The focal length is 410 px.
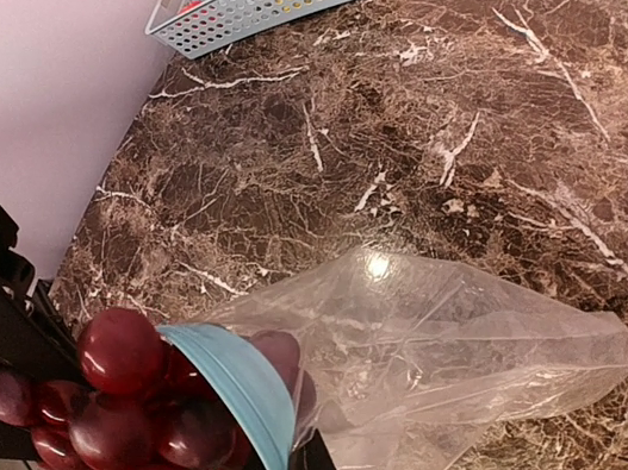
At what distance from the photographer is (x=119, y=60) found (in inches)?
21.80

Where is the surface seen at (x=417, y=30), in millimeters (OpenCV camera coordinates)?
(103, -198, 355)

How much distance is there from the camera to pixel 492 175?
0.919 feet

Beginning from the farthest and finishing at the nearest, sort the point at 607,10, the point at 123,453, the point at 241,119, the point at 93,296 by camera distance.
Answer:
the point at 93,296
the point at 241,119
the point at 607,10
the point at 123,453

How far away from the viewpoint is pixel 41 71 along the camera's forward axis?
0.467m

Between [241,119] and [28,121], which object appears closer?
[241,119]

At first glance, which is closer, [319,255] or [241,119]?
[319,255]

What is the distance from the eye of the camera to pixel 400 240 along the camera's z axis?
0.986 ft

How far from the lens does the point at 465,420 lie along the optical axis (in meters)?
0.228

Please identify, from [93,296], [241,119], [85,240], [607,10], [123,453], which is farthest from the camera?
[85,240]

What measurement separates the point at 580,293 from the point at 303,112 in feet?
0.961

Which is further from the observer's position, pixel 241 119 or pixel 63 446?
pixel 241 119

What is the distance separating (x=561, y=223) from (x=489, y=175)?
65mm

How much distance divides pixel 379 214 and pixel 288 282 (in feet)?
0.297

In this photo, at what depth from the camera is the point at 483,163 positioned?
0.286 m

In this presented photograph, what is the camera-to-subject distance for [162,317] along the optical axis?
0.396 metres

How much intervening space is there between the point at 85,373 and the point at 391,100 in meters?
0.328

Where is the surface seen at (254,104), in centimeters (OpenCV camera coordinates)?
(-6.5, -14.5, 43.1)

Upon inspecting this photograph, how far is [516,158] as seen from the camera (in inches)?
10.78

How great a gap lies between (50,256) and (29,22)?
0.374 m

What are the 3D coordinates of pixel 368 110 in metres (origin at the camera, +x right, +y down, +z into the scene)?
(0.050, -0.112, 0.353)

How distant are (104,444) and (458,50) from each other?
14.71 inches

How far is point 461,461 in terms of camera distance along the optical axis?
0.746 ft
